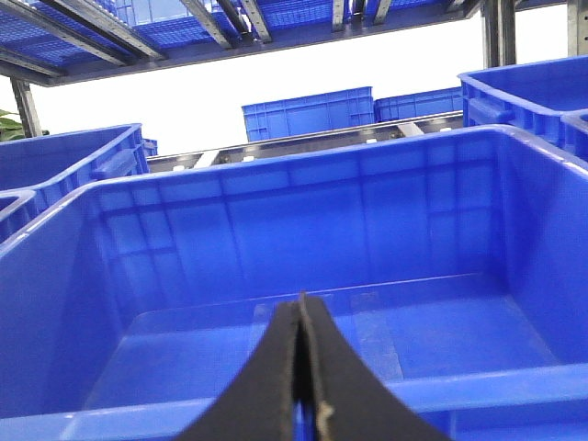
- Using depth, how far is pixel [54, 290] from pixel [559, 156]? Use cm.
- Somewhere around 41.0 centimetres.
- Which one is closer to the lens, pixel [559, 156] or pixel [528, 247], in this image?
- Pixel [559, 156] is in front.
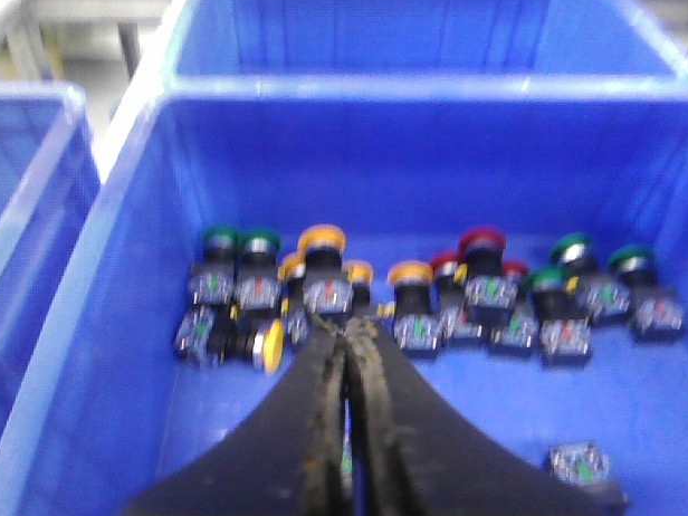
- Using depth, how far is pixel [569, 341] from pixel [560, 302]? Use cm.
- Somewhere around 3.5 centimetres.
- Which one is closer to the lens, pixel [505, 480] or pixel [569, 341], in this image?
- Pixel [505, 480] is in front.
